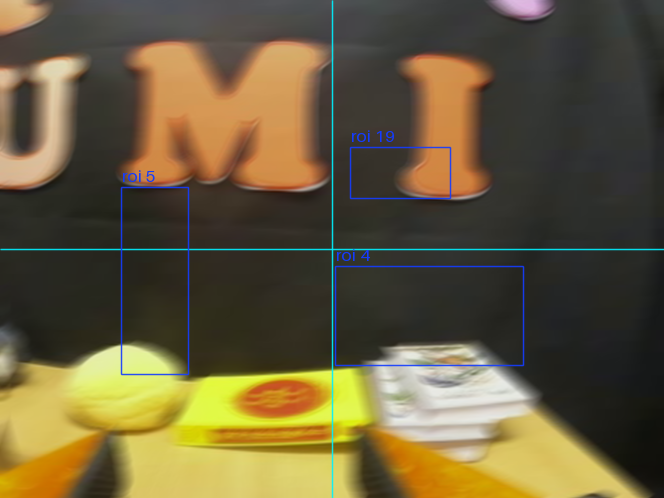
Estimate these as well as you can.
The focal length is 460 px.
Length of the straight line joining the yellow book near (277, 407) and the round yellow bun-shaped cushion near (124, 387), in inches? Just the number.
8.3
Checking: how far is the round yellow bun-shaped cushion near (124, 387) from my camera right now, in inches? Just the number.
21.5
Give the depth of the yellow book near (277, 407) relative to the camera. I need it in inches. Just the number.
23.4
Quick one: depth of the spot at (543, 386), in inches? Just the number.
35.9
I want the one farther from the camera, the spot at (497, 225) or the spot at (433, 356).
spot at (497, 225)
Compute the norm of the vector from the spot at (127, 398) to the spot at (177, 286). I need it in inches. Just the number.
12.9
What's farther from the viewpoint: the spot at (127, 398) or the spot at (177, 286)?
spot at (177, 286)
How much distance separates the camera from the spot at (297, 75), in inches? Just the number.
30.4
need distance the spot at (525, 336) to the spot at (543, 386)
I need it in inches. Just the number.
5.9
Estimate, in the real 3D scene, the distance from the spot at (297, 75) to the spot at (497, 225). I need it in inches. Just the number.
19.3
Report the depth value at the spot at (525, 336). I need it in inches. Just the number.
35.4
